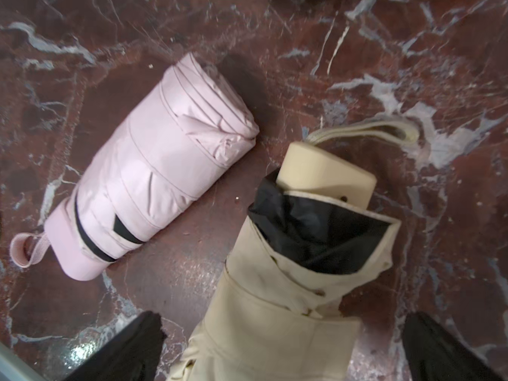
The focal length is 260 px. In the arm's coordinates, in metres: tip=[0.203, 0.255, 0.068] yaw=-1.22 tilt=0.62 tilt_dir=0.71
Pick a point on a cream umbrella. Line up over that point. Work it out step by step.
Cream umbrella: at (293, 262)
Spot straight below the gripper: (292, 307)
Error right in the image ~ 0.003 m
Error up in the image ~ 0.019 m
Image right, in the arm's axes = (cos(yaw), sin(yaw)) = (cos(-1.22), sin(-1.22)) = (0.344, -0.939)
Image up, in the arm's axes = (-sin(yaw), cos(yaw)) = (0.939, 0.344)
Move = error right * image right + error up * image up = 0.003 * (0.344, -0.939) + 0.019 * (0.939, 0.344) = (0.019, 0.004) m
Goal = tip + move = (0.203, 0.255) + (0.019, 0.004) = (0.222, 0.259) m
Length of the move = sqrt(0.019**2 + 0.004**2) = 0.019 m
Lined up before the move (within 0.02 m)? 0.019 < 0.02, so yes
